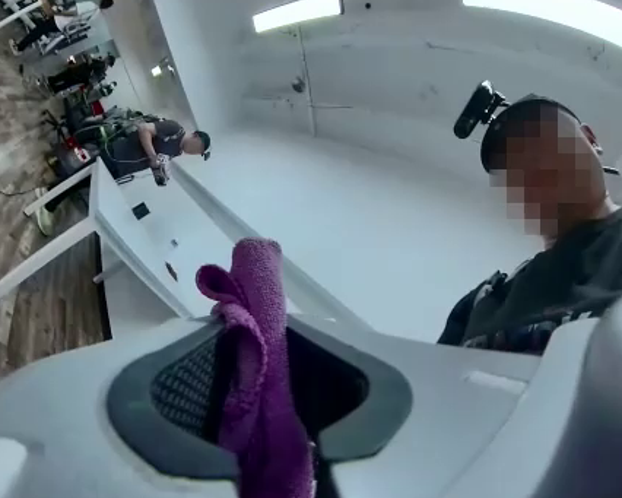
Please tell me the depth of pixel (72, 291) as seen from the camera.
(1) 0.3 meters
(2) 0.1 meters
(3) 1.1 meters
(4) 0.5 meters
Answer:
(3) 1.1 meters
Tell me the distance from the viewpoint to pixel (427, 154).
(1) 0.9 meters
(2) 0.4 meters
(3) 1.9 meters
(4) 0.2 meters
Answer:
(3) 1.9 meters
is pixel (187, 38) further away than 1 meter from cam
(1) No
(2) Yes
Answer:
(2) Yes
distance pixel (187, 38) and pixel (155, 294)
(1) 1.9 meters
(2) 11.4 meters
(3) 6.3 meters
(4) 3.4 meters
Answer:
(4) 3.4 meters
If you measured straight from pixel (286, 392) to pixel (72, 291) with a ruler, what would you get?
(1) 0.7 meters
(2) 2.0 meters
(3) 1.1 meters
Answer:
(2) 2.0 meters
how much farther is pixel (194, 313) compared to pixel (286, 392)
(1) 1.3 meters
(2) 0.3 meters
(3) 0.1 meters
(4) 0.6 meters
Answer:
(1) 1.3 meters
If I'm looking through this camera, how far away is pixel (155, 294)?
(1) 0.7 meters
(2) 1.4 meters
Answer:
(2) 1.4 meters
